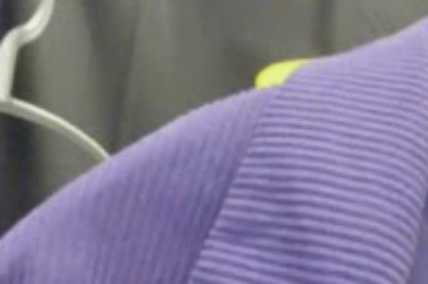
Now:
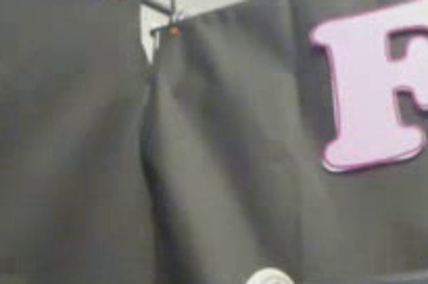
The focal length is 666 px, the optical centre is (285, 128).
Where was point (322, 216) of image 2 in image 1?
[158, 26]
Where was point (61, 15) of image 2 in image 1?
out of view
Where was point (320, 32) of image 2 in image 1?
out of view
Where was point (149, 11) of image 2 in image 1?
out of view
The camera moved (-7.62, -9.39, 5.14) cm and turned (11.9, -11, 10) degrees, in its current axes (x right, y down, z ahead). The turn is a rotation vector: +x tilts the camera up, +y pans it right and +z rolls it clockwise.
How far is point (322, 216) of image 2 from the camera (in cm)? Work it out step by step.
Match in image 1: (158, 26)
Lens distortion: too large to triangulate
Depth ≈ 105.2 cm
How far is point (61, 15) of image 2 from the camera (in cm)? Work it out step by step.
Match in image 1: out of view, so can't triangulate
Depth ≈ 128.0 cm
